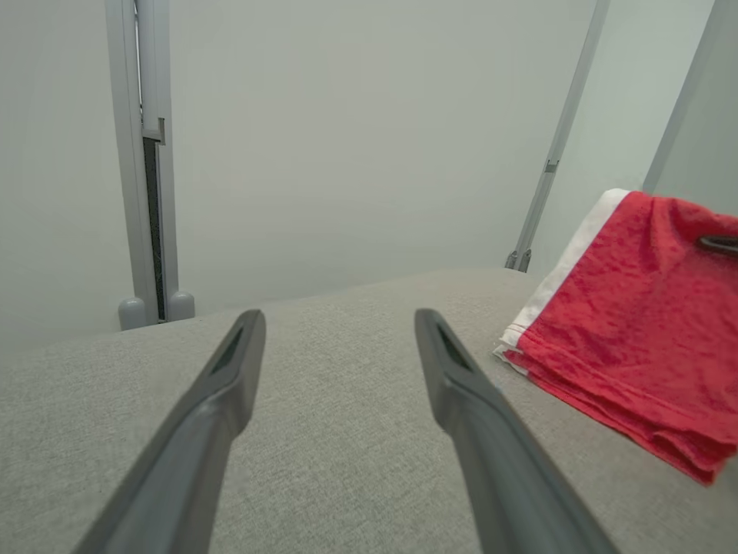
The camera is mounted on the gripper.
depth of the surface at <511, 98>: 90.3 centimeters
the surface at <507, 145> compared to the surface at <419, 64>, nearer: The surface at <419, 64>
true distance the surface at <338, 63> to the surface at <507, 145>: 52.3 centimeters
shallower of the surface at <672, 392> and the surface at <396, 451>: The surface at <396, 451>
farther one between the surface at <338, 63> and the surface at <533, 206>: The surface at <533, 206>
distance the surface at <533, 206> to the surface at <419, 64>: 61.0 centimeters
